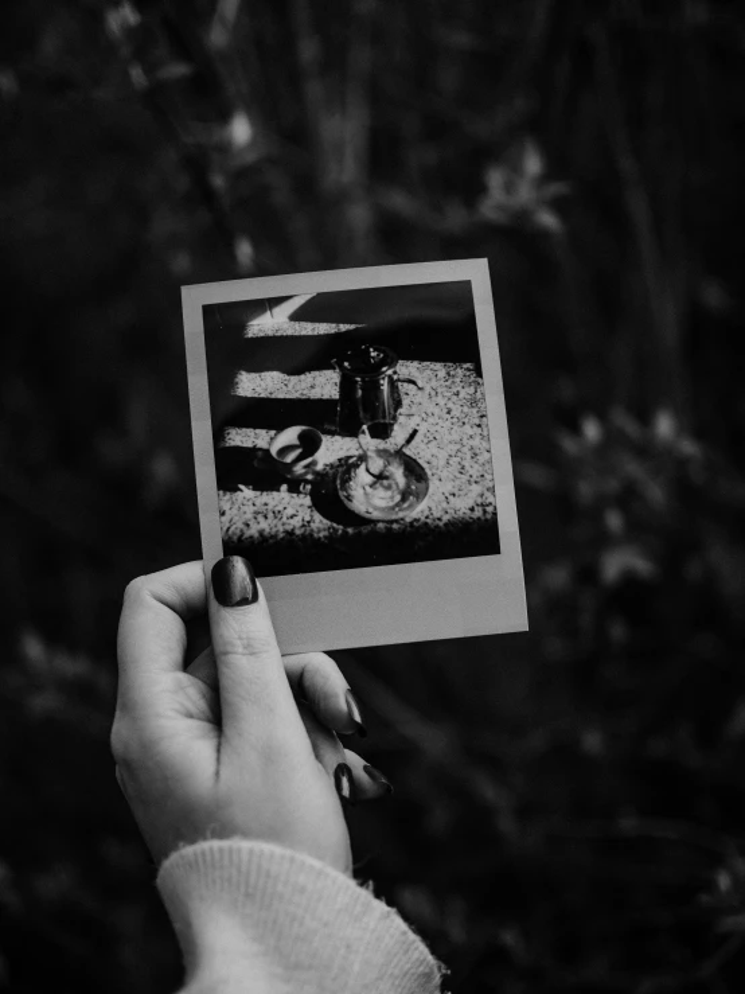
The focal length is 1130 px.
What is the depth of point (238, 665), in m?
0.30
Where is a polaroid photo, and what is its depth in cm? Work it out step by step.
Position in the image: (359, 451)
Opposite edges: (292, 276), (429, 636)
Apparent size = √((429 − 292)² + (636 − 276)²) = 385 px
Actual size ≈ 11.1 cm
Distance from the camera = focal length × actual size ÷ apparent size = 1130 × 11.1 ÷ 385 = 32.6 cm
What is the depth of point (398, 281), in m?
0.33
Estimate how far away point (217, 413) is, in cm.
32.6
